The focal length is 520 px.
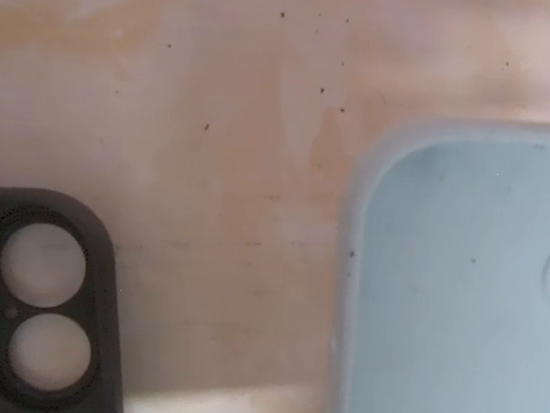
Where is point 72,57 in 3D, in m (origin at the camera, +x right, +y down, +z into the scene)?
(-0.041, -0.028, 0.115)

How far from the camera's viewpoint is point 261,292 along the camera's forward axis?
4.86 inches

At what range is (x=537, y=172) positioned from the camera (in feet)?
0.289

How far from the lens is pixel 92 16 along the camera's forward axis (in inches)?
4.56

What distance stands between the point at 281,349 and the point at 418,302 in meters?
0.046

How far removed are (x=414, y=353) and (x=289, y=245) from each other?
4.3 cm

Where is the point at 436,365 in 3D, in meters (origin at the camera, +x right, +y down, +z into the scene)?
(0.030, 0.028, 0.091)

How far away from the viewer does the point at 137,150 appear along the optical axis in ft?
0.387

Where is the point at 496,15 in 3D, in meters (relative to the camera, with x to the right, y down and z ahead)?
(0.056, -0.044, 0.130)

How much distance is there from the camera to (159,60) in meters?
0.118

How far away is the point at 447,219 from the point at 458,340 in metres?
0.022

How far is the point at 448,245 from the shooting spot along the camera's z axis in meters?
0.088

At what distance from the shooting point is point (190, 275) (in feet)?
0.396

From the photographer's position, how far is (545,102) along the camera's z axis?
133 millimetres

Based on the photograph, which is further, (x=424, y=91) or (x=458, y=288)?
(x=424, y=91)

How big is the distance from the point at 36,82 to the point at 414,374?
9.4cm

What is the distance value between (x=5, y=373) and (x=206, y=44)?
79 millimetres

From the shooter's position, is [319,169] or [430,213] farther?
[319,169]

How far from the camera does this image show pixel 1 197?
4.29 inches

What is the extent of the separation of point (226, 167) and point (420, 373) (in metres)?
0.061
